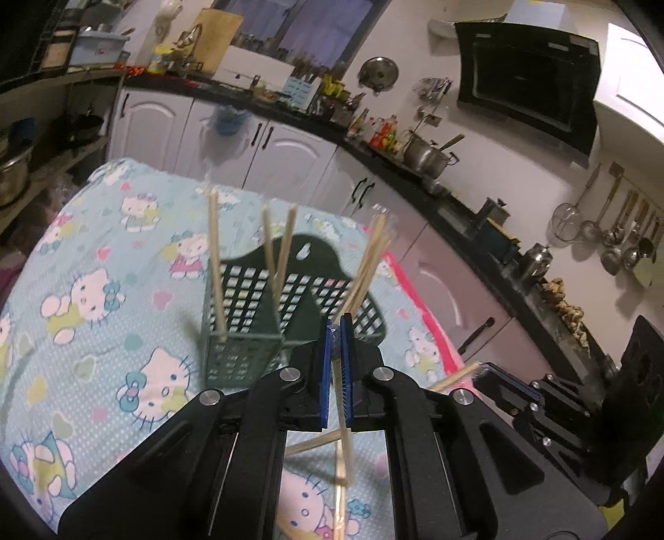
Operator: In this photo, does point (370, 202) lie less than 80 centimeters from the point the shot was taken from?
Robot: no
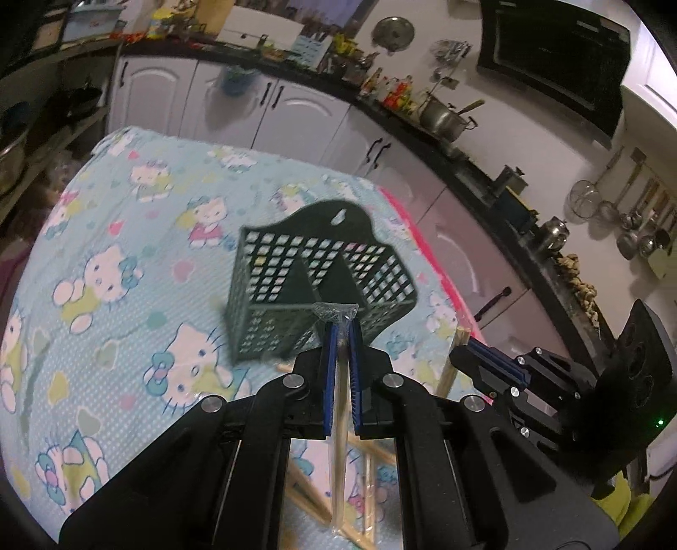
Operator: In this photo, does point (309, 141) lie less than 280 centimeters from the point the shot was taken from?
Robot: yes
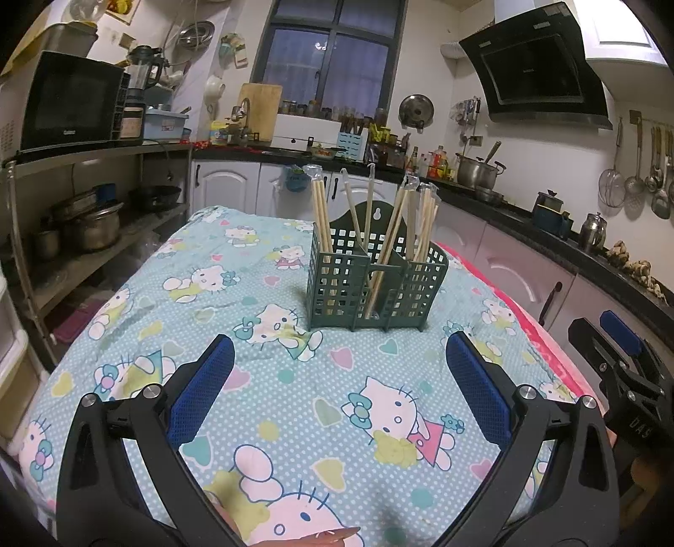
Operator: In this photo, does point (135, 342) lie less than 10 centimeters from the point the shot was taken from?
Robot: no
